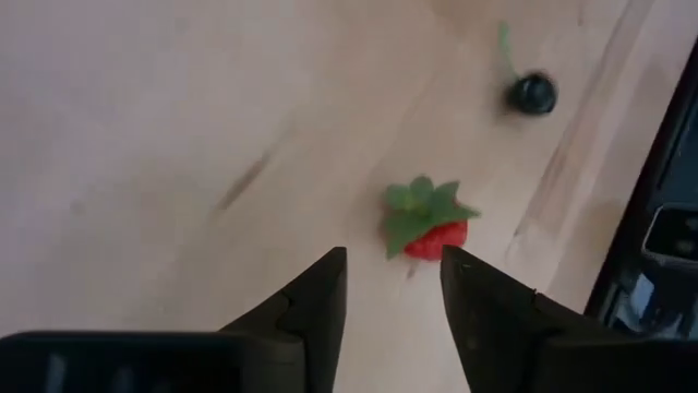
The image puts the surface at 207,151 at a depth of 12.7 centimetres.
Along the camera's viewing axis, the surface at 627,36 is 25.1 centimetres out.
Looking at the surface at 610,109 and the surface at 35,183, what sits nearer the lens is the surface at 35,183.
How much farther the surface at 154,284 is than the surface at 510,371 from the camera: 5.4 centimetres.
In this image, the depth of the surface at 158,58 is roughly 11.9 centimetres.
Straight-line distance, the surface at 610,109 to the surface at 154,284: 29.2 centimetres.
The distance separating the surface at 627,36 and the surface at 510,371 is roughly 29.1 centimetres.
Measured point to point, the surface at 158,58 and the surface at 35,183 are 5.4 centimetres apart.
